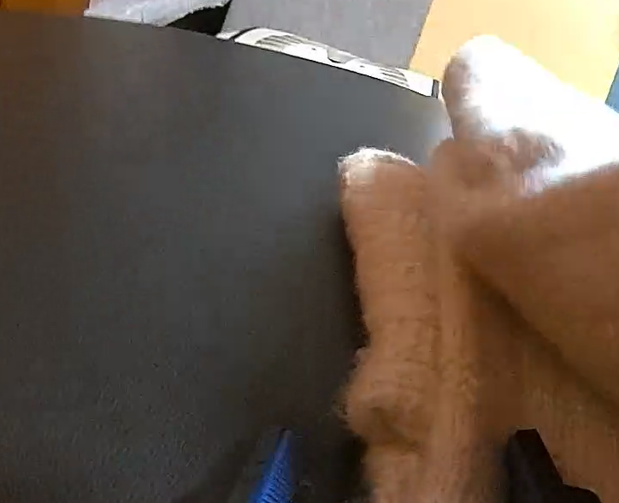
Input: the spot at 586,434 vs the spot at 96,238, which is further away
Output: the spot at 96,238
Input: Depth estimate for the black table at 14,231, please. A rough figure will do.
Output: 213 mm
